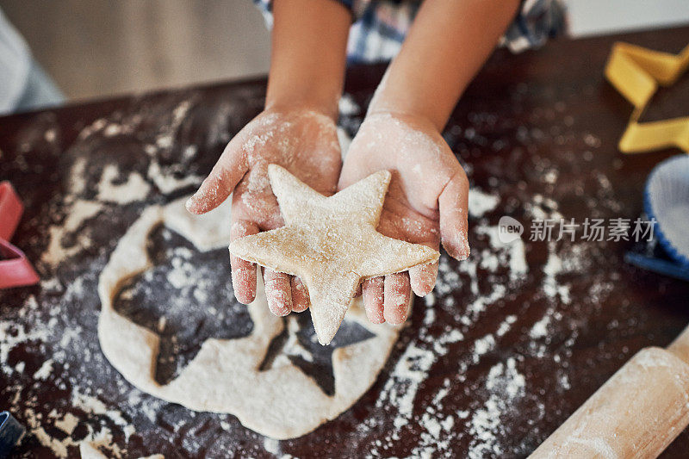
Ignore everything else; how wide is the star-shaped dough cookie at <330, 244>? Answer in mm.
119 millimeters
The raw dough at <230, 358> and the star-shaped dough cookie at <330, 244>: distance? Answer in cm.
11.4 centimeters
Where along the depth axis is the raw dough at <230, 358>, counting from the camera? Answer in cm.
41.6 centimeters
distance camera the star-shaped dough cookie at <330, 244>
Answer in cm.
36.9 centimeters
